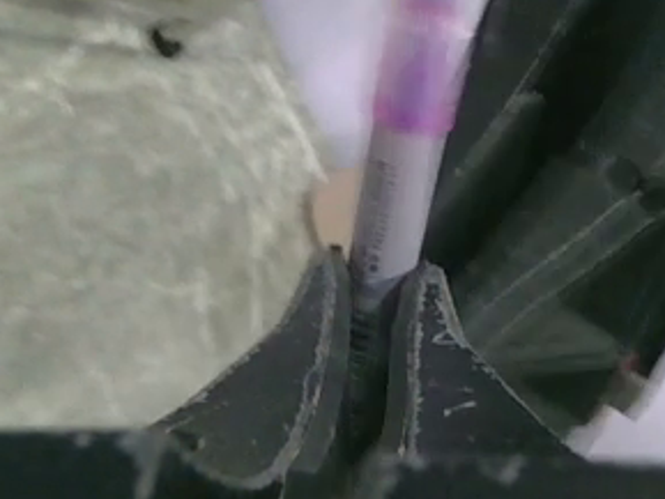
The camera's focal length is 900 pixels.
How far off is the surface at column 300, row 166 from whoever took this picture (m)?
0.63m.
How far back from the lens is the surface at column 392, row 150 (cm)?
13cm.
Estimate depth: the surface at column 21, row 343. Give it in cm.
37cm.
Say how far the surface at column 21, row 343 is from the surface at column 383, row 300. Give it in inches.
11in.
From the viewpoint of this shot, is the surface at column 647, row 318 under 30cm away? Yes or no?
Yes.
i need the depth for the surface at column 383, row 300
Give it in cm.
12cm.
